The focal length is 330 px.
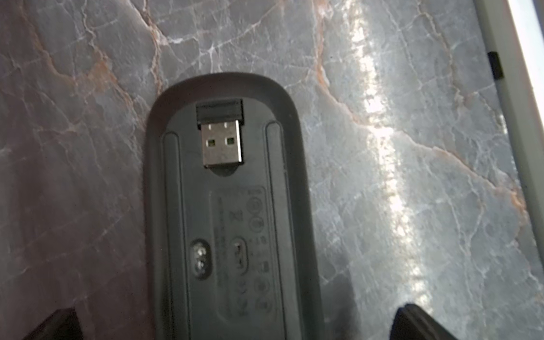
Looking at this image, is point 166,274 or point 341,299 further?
point 341,299

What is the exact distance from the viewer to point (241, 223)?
10.1 cm

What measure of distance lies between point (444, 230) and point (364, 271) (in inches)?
1.27

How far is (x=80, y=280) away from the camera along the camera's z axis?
123 mm

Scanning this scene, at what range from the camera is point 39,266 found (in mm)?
123

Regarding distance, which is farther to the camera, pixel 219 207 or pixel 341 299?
pixel 341 299

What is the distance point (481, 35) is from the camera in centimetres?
13.0

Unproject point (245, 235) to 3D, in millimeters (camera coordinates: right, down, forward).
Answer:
(-9, 18, 101)

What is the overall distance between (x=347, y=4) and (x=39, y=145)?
5.29 inches

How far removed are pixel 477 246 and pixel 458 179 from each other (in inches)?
0.91

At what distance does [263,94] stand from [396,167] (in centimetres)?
5.8

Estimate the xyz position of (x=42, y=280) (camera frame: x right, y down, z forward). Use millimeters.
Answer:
(-90, 40, 123)

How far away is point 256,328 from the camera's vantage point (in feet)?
0.33

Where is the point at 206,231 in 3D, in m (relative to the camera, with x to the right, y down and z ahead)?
(-0.020, 0.017, 0.100)

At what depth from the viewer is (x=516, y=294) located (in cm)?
13.0

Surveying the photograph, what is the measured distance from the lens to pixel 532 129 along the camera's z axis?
0.13 metres

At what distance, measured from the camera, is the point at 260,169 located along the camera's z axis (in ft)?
0.34

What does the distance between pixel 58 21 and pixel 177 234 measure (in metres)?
0.10

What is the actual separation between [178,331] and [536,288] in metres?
0.12

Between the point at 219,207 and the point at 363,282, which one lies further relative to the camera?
the point at 363,282

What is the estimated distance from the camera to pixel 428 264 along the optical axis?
12.9 cm
